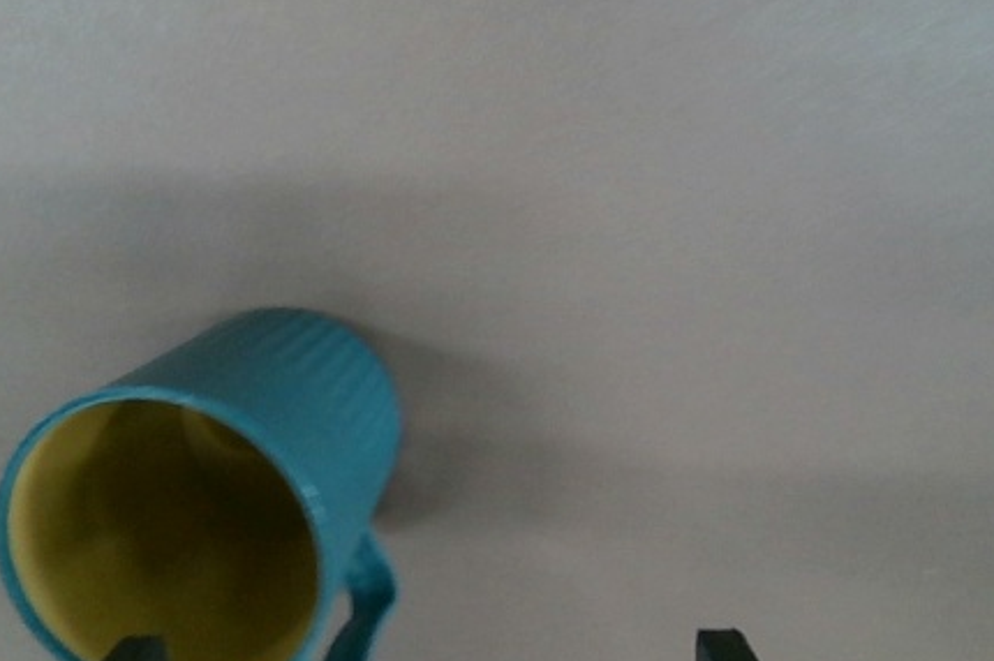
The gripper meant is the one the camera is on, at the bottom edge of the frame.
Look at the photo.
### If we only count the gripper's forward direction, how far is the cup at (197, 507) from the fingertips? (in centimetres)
11.0 cm

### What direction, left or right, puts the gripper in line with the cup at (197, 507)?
left

